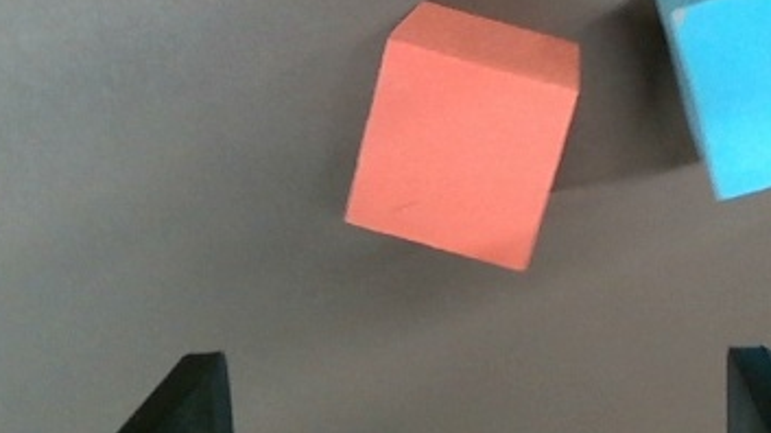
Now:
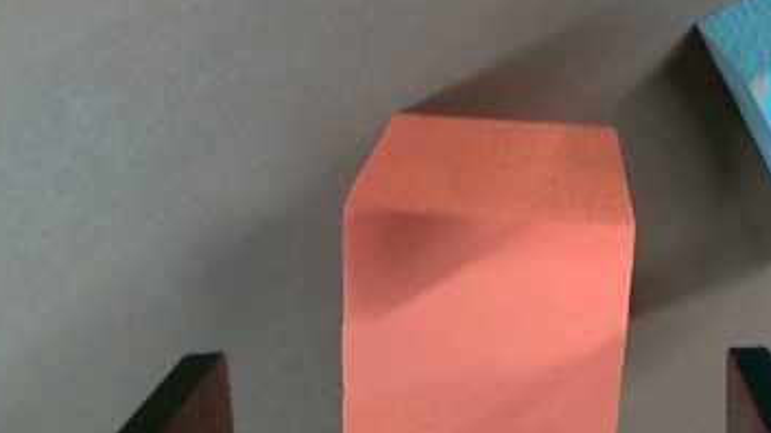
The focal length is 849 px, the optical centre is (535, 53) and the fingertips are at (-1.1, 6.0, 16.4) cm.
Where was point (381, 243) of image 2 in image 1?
[405, 68]
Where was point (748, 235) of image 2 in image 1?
[656, 146]
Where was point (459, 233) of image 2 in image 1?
[459, 74]
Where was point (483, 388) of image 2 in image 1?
[452, 184]
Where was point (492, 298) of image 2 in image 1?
[471, 122]
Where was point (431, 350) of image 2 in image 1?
[422, 151]
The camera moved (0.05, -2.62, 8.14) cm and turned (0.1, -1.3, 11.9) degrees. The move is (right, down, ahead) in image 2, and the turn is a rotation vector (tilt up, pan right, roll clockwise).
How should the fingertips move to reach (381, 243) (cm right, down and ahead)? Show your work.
Match in image 1: (405, 68)
Lens distortion: small
Without the rotation = (405, 68) rotated by (-0.1, 1.3, -11.9) degrees = (431, 94)
Disparity in y = 94 - 243 = -149 px
Pixels from centre = 94 - 53 = 41 px
Depth = (focal length × move down - pixels from centre × move ahead) / disparity = (849 × (-2.62) - 41 × 8.14) / (-149) = (-2224.38 - 333.74) / (-149) = -2558.12 / (-149) = 17.2 cm
Right of the camera = (x - centre x) × depth / focal length = (381 - 535) × 17.2 / 849 = -3.1 cm
Down from the camera = (y - centre y) × depth / focal length = (243 - 53) × 17.2 / 849 = 3.8 cm
Offset = (right, down, depth) - fingertips = (-3.1, 3.8, 17.2) - (-1.1, 6.0, 16.4) = (-2.0, -2.2, 0.8) cm
Between the fingers? no
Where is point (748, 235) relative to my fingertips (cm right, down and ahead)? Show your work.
Match in image 1: (656, 146)
Lens distortion: small
Without the rotation = (656, 146) rotated by (-0.1, 1.3, -11.9) degrees = (692, 119)
Disparity in y = 119 - 235 = -116 px
Pixels from centre = 119 - 53 = 66 px
Depth = (focal length × move down - pixels from centre × move ahead) / disparity = (849 × (-2.62) - 66 × 8.14) / (-116) = (-2224.38 - 537.24) / (-116) = -2761.62 / (-116) = 23.8 cm
Right of the camera = (x - centre x) × depth / focal length = (748 - 535) × 23.8 / 849 = 6.0 cm
Down from the camera = (y - centre y) × depth / focal length = (235 - 53) × 23.8 / 849 = 5.1 cm
Offset = (right, down, depth) - fingertips = (6.0, 5.1, 23.8) - (-1.1, 6.0, 16.4) = (7.1, -0.9, 7.4) cm
Between the fingers? no
